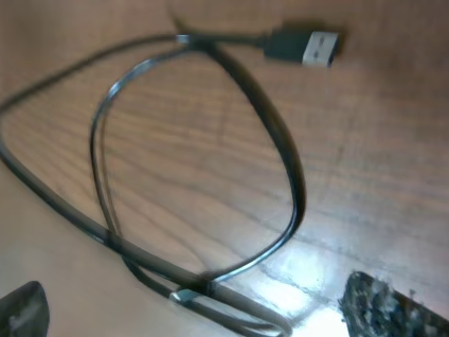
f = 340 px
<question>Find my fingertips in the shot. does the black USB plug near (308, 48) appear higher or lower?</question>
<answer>The black USB plug near (308, 48) is higher in the shot.</answer>
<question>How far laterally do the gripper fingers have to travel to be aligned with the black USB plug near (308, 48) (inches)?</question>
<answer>2.2 inches to the right, more or less.</answer>
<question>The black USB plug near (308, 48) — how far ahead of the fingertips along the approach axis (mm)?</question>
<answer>The black USB plug near (308, 48): 102 millimeters.</answer>
